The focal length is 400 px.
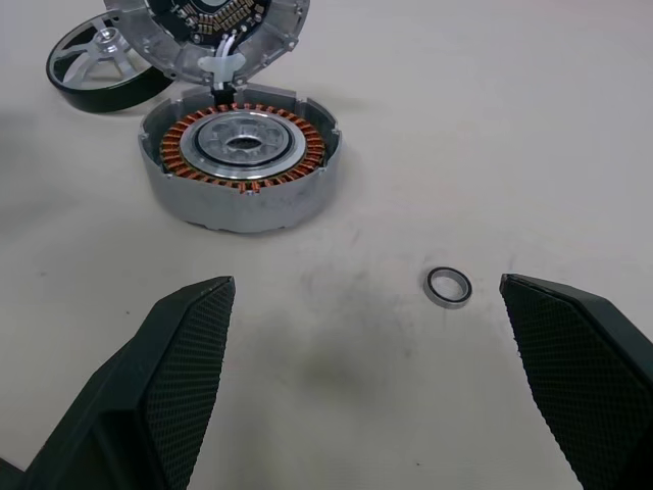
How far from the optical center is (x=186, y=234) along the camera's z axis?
18.4cm

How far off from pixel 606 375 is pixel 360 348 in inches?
3.49

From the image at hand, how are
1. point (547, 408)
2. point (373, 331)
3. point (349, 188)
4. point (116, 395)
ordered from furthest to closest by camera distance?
point (349, 188)
point (373, 331)
point (547, 408)
point (116, 395)

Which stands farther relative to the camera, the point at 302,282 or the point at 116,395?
the point at 302,282

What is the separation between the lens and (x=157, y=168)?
0.170 meters

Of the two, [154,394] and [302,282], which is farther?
[302,282]

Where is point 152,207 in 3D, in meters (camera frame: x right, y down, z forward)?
(-0.082, -0.019, 0.195)

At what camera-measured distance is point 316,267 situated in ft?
0.573

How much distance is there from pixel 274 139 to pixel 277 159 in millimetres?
15

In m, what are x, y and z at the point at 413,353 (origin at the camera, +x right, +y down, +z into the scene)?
(0.033, 0.039, 0.146)

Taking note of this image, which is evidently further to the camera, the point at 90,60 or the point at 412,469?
the point at 90,60

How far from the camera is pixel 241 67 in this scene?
20.9cm

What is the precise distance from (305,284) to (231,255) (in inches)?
1.44

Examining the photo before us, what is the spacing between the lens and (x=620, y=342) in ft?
0.213

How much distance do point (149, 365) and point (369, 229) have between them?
14.2 cm

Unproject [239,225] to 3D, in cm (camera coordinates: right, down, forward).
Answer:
(-3.6, -0.9, 17.8)

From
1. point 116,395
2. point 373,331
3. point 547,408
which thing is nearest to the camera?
point 116,395

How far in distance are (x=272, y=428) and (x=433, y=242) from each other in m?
0.109

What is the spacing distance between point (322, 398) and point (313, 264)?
0.061m

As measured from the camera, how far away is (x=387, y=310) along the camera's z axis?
6.25 inches

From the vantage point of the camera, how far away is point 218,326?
9.2 cm

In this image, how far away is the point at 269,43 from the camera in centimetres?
20.6

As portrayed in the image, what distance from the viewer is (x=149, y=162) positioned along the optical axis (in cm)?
17.3
